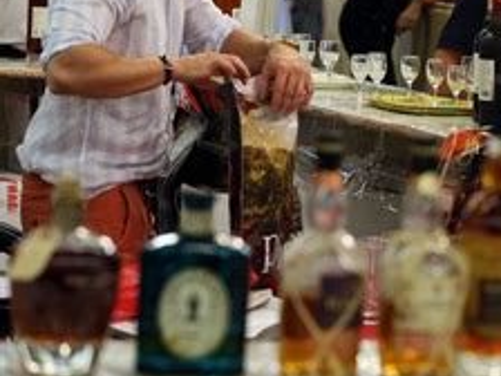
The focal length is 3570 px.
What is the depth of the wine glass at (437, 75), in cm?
1042.7
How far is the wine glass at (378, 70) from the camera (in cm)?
1099.2
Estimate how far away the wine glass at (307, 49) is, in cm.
1138.0
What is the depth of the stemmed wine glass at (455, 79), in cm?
1012.8
